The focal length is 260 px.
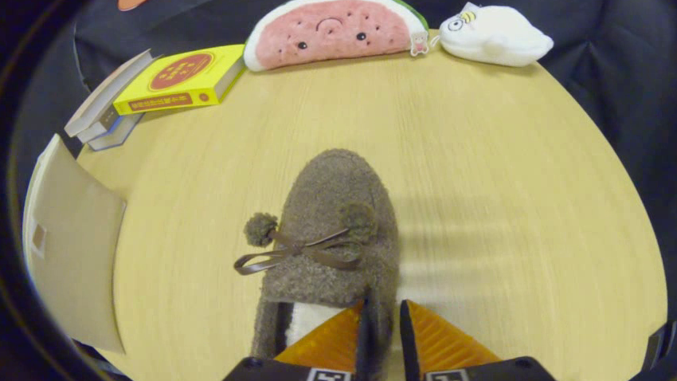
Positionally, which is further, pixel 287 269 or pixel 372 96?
pixel 372 96

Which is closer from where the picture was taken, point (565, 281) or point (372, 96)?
point (565, 281)

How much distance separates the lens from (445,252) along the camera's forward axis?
0.588ft

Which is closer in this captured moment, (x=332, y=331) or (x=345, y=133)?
(x=332, y=331)

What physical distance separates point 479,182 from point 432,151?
5.9 cm

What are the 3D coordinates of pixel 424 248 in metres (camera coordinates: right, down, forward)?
(0.065, 0.051, 0.184)

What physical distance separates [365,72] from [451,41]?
15.6 cm

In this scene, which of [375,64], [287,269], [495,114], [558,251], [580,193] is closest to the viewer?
[287,269]

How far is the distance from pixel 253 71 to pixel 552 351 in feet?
1.93

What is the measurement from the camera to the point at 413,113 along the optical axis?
0.910 ft

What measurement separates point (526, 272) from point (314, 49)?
428 mm

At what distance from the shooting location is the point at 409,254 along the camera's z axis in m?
0.18

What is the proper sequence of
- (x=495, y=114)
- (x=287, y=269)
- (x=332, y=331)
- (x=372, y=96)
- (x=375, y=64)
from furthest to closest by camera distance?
1. (x=375, y=64)
2. (x=372, y=96)
3. (x=495, y=114)
4. (x=287, y=269)
5. (x=332, y=331)

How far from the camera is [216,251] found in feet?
0.69

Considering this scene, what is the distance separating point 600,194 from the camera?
0.17 meters

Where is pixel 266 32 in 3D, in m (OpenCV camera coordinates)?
(-0.136, -0.286, 0.326)

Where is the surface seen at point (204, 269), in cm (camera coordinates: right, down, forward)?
(-12.6, 7.9, 19.9)

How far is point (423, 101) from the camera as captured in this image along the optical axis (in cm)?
28.9

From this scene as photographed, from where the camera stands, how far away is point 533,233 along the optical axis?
6.72 inches

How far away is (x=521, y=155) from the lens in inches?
8.64

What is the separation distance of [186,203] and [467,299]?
288 millimetres

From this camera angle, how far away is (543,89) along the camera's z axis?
28.6 centimetres

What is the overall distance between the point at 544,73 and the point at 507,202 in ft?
1.21
